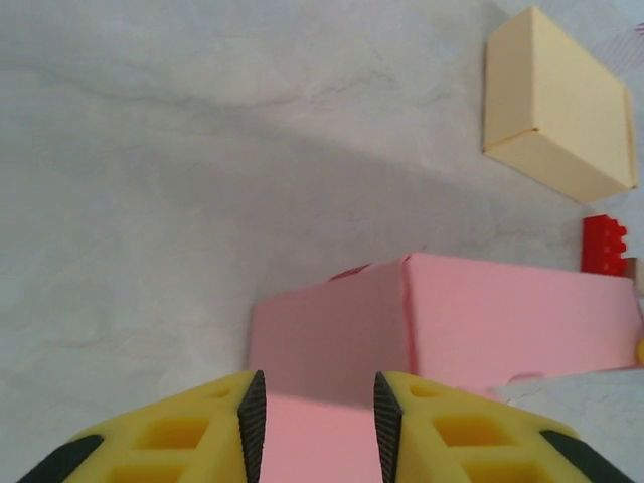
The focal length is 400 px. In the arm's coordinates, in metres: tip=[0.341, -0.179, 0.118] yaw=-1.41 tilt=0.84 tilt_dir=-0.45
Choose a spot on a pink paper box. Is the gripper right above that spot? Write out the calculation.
Pink paper box: at (459, 322)
Where the gripper would land: (197, 360)
Error right in the picture ≈ 0.048 m
Error up in the picture ≈ 0.015 m
Picture right, in the arm's axes = (cos(yaw), sin(yaw)) = (cos(-1.41), sin(-1.41)) = (0.160, -0.987)
Picture up, in the arm's axes = (-sin(yaw), cos(yaw)) = (0.987, 0.160)
Move = error right · picture right + error up · picture up = 0.048 · (0.160, -0.987) + 0.015 · (0.987, 0.160) = (0.022, -0.045) m
Target = tip + move = (0.341, -0.179) + (0.022, -0.045) = (0.363, -0.224) m
Distance to move = √(0.022² + (-0.045)²) = 0.050 m
Lined up (within 0.02 m)? 0.050 ≥ 0.02, so no
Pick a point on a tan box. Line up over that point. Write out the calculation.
Tan box: at (557, 111)
Where the gripper would land: (197, 360)
Error right in the picture ≈ 0.239 m
Error up in the picture ≈ 0.167 m
Picture right, in the arm's axes = (cos(yaw), sin(yaw)) = (cos(-1.41), sin(-1.41)) = (0.160, -0.987)
Picture up, in the arm's axes = (-sin(yaw), cos(yaw)) = (0.987, 0.160)
Move = error right · picture right + error up · picture up = 0.239 · (0.160, -0.987) + 0.167 · (0.987, 0.160) = (0.203, -0.209) m
Target = tip + move = (0.341, -0.179) + (0.203, -0.209) = (0.544, -0.388) m
Distance to move = √(0.203² + (-0.209)²) = 0.291 m
Lined up to begin with (within 0.02 m)? 0.291 ≥ 0.02, so no
